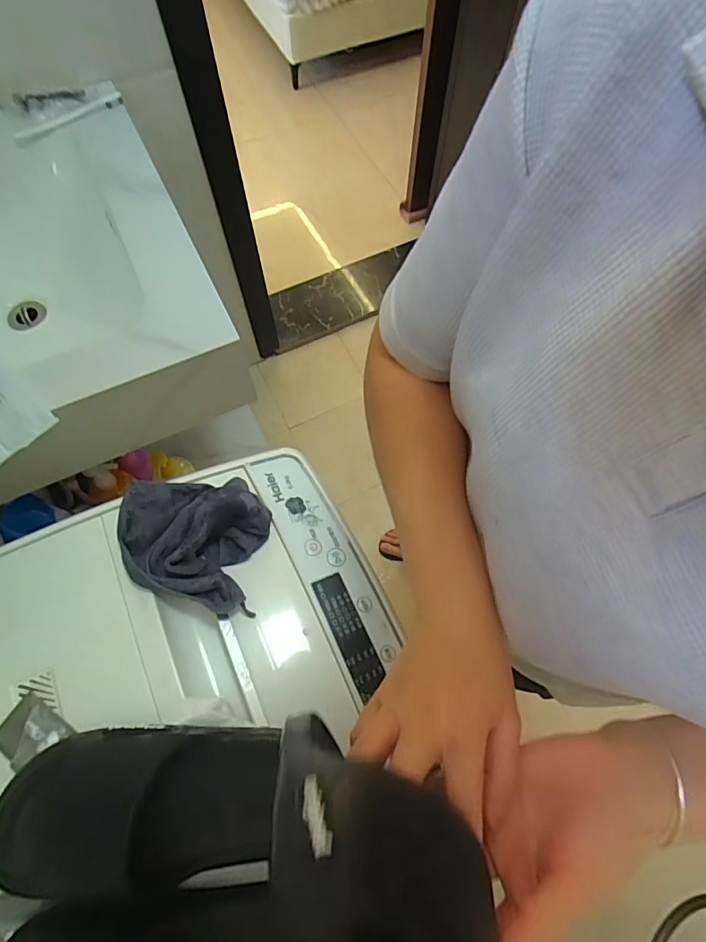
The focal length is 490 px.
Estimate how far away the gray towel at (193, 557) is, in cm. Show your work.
Edges: (116, 532), (269, 532)
Real size ~ 16.2 cm
Size in pixels = 269 - 116 = 153 px
Distance from the camera = focal length * real size / size in pixels = 490 * 16.2 / 153 = 51.9 cm
